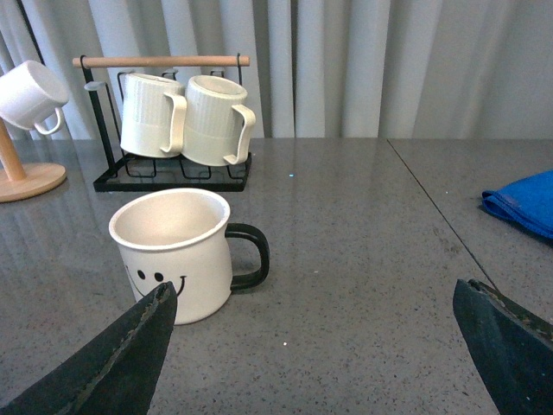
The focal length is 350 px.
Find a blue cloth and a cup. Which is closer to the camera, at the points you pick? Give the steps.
Blue cloth: at (523, 202), depth ~ 40.1 cm
Cup: at (169, 233), depth ~ 31.4 cm
Depths: 31.4 < 40.1
Answer: cup
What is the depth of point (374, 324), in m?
0.286
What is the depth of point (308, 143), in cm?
68.9
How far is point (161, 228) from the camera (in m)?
0.309
